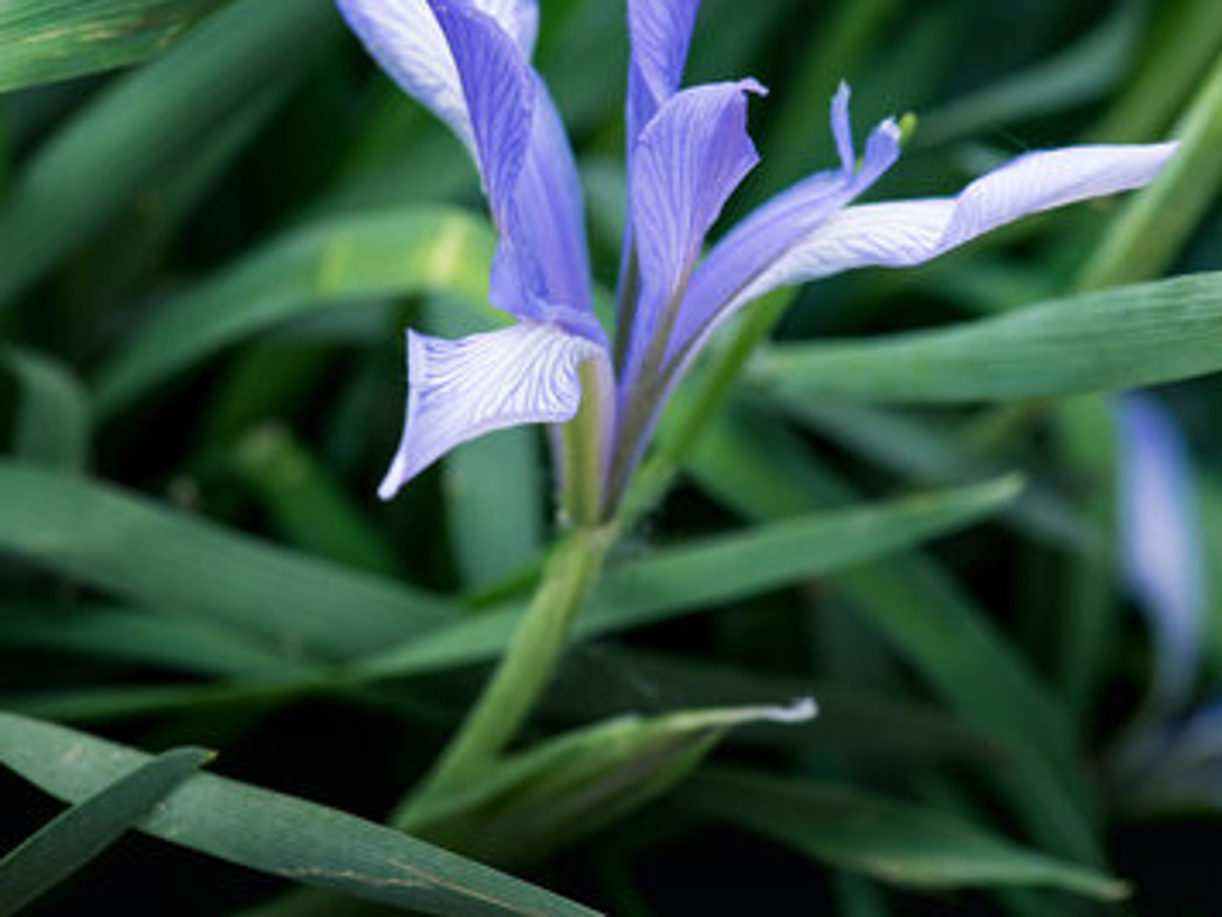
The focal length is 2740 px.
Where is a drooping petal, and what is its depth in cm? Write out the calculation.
Pixel: (959, 211)
Opposite edges: (739, 297), (1172, 145)
Span in the image = √((1172 − 739)² + (297 − 145)²) = 459 px
Actual span ≈ 4.0 cm
Depth = focal length × actual span ÷ span in the image = 2740 × 4.0 ÷ 459 = 23.9 cm
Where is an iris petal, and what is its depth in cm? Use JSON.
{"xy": [516, 159], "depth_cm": 24.1}
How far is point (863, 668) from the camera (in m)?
0.379
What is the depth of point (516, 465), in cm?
35.3
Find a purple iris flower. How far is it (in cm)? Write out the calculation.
Pixel: (674, 173)
Opposite edges: (338, 1), (935, 255)
Span in the image = √((935 − 338)² + (255 − 1)²) = 649 px
Actual span ≈ 6.0 cm
Depth = focal length × actual span ÷ span in the image = 2740 × 6.0 ÷ 649 = 25.3 cm
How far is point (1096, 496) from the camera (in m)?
0.383
